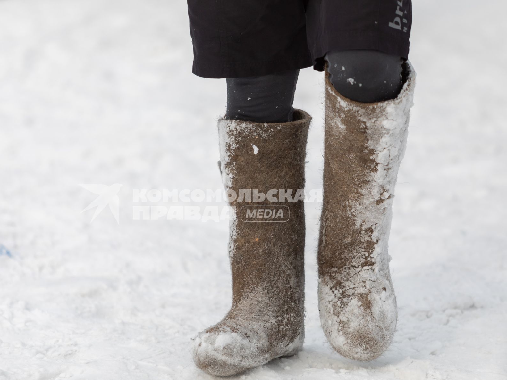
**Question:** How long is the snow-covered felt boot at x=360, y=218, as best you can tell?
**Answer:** 40 cm

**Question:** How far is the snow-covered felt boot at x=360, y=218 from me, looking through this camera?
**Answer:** 123 cm

